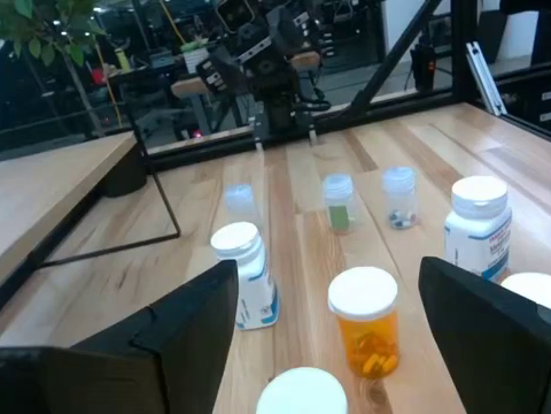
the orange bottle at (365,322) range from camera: 0.223 m
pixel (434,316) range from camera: 0.093 m
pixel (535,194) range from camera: 0.389 m
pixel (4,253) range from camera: 0.224 m
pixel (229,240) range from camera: 0.294 m
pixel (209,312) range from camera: 0.081 m
